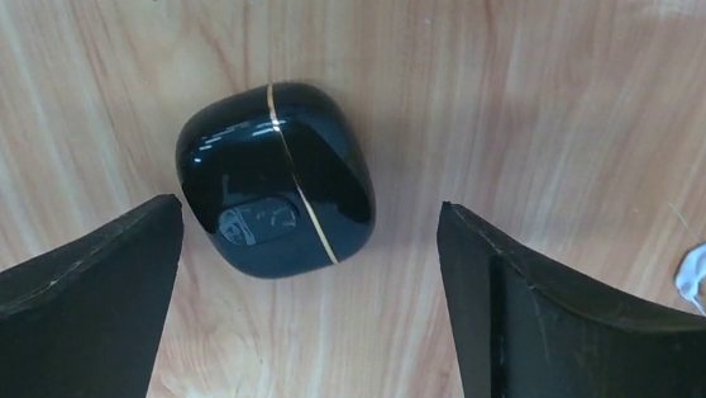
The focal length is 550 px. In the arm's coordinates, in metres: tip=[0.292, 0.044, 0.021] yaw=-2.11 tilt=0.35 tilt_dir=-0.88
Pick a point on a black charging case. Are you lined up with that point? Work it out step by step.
Black charging case: pixel (272, 171)
Where the gripper would land: (306, 214)
Gap right in the image ~ -0.008 m
Gap up in the image ~ 0.023 m
Image right, in the arm's axes = (cos(yaw), sin(yaw)) = (cos(-2.11), sin(-2.11)) = (-0.513, -0.858)
Image up, in the arm's axes = (-sin(yaw), cos(yaw)) = (0.858, -0.513)
Move = gap right * image right + gap up * image up = -0.008 * (-0.513, -0.858) + 0.023 * (0.858, -0.513) = (0.024, -0.005) m
New position = tip + move = (0.292, 0.044) + (0.024, -0.005) = (0.316, 0.039) m
Distance to move = sqrt(0.024**2 + (-0.005)**2) = 0.025 m
Lined up (within 0.02 m)? 0.025 >= 0.02, so no
